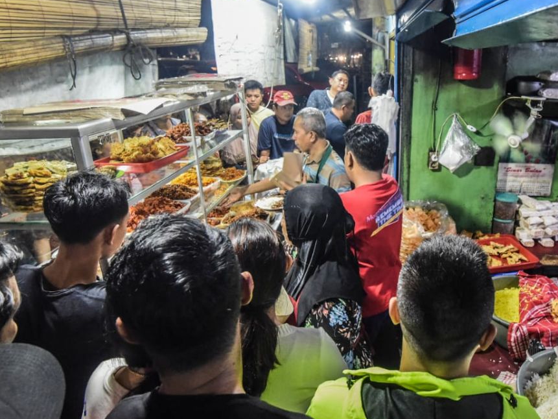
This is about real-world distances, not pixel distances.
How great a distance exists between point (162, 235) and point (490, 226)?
4115 millimetres

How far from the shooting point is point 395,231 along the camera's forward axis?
113 inches

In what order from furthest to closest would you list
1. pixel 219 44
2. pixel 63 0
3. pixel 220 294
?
pixel 219 44 → pixel 63 0 → pixel 220 294

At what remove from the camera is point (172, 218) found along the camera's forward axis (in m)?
1.20

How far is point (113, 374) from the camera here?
1.40m

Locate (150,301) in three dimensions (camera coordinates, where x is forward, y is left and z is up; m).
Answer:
(0.97, 0.30, -0.22)

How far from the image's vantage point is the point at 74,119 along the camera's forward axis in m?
2.25

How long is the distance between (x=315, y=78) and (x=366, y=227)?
40.4ft

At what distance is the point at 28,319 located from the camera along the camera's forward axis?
1.70 metres

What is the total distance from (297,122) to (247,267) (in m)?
2.38

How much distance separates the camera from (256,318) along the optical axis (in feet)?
5.09

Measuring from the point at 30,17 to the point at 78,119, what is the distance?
149 centimetres

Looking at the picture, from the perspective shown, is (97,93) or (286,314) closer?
(286,314)

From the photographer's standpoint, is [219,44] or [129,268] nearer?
[129,268]

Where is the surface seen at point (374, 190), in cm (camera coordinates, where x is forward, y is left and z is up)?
(278, -69, 14)

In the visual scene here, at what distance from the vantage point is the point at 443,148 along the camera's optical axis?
3.97 m

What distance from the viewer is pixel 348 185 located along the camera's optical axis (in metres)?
3.75

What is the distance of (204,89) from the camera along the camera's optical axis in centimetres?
353

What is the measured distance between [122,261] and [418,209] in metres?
3.53

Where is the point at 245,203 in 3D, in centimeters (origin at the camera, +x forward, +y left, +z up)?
(398, 32, 6)

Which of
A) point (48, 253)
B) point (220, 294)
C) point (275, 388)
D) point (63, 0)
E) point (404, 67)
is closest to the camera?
point (220, 294)

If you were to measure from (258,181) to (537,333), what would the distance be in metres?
3.08

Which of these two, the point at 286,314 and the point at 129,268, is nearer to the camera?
the point at 129,268
